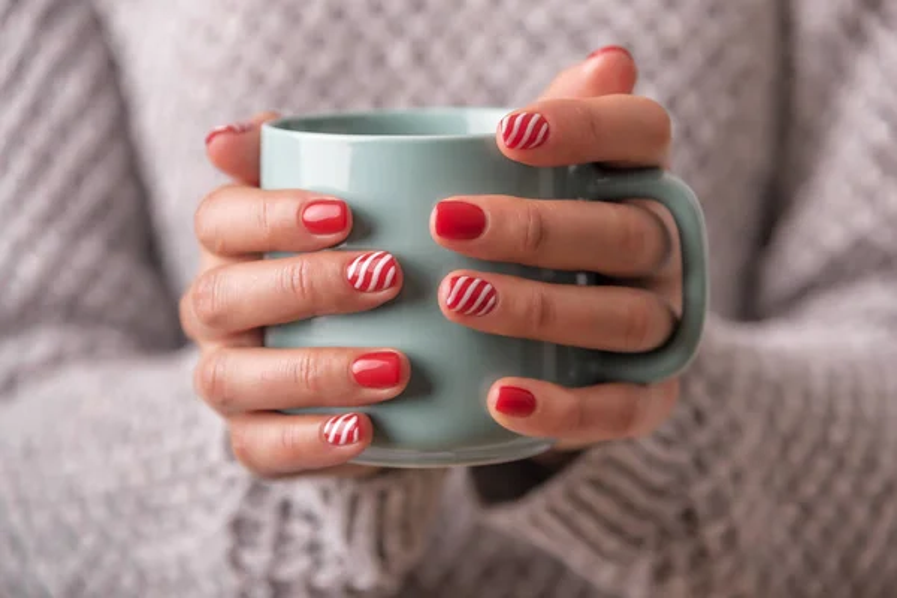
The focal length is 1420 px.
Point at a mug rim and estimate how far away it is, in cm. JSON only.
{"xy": [387, 112], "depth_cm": 42.1}
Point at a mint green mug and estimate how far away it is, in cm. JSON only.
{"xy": [414, 320], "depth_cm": 35.6}
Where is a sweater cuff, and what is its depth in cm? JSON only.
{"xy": [619, 498], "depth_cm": 48.1}
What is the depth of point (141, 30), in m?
0.604
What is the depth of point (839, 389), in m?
0.525
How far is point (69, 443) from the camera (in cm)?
53.9
